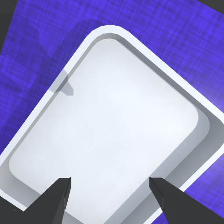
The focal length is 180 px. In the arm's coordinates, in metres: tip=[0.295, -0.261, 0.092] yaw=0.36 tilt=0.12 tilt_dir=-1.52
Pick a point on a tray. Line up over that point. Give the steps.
Tray: at (112, 134)
Spot straight below the gripper: (106, 126)
Error right in the image ~ 0.008 m
Error up in the image ~ -0.012 m
Image right, in the arm's axes = (cos(yaw), sin(yaw)) = (cos(0.36), sin(0.36)) = (0.936, 0.352)
Image up, in the arm's axes = (-sin(yaw), cos(yaw)) = (-0.352, 0.936)
Move = error right * image right + error up * image up = 0.008 * (0.936, 0.352) + (-0.012) * (-0.352, 0.936) = (0.012, -0.008) m
Goal = tip + move = (0.295, -0.261) + (0.012, -0.008) = (0.307, -0.269) m
Length of the move = sqrt(0.012**2 + (-0.008)**2) = 0.014 m
Lined up already (within 0.02 m)? 0.014 < 0.02, so yes
